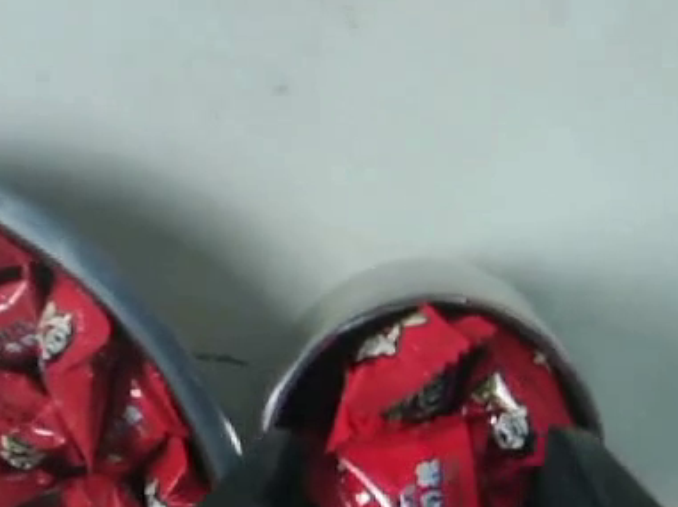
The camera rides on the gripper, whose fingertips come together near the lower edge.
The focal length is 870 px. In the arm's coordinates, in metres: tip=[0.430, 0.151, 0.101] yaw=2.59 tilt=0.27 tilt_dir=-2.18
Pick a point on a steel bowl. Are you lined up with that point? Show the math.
Steel bowl: pixel (317, 358)
Spot straight below the gripper: (421, 410)
Gap right in the picture ≈ -0.020 m
Gap up in the picture ≈ 0.006 m
Picture right, in the arm's axes = (cos(yaw), sin(yaw)) = (cos(2.59), sin(2.59)) = (-0.852, 0.524)
Picture up, in the arm's axes = (-sin(yaw), cos(yaw)) = (-0.524, -0.852)
Move = gap right · picture right + gap up · picture up = -0.020 · (-0.852, 0.524) + 0.006 · (-0.524, -0.852) = (0.014, -0.016) m
Goal = tip + move = (0.430, 0.151) + (0.014, -0.016) = (0.444, 0.135) m
Length of the move = √(0.014² + (-0.016)²) = 0.021 m
Lined up (within 0.02 m)? 0.021 ≥ 0.02, so no
